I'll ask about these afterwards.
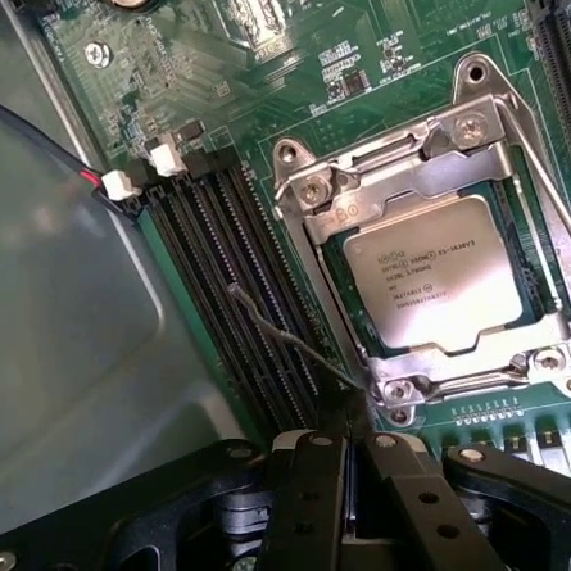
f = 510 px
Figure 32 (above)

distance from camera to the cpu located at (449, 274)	6 in
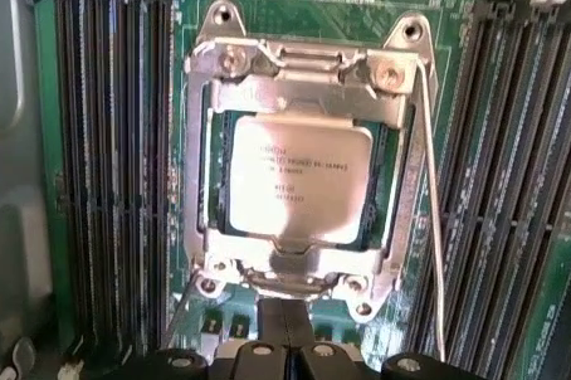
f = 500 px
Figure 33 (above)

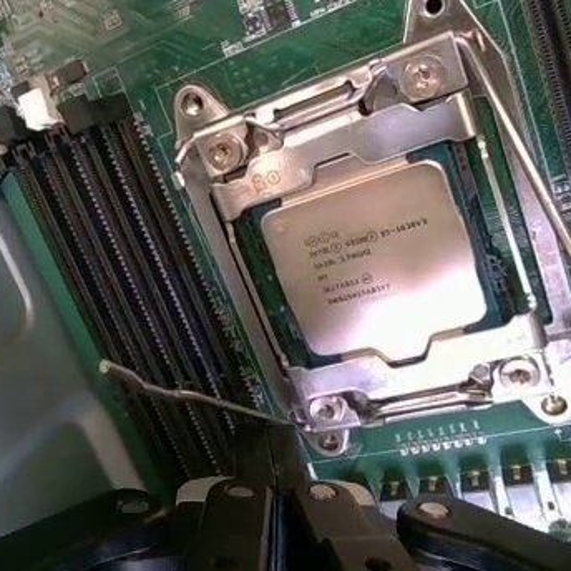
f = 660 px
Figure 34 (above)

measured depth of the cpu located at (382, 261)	6 in
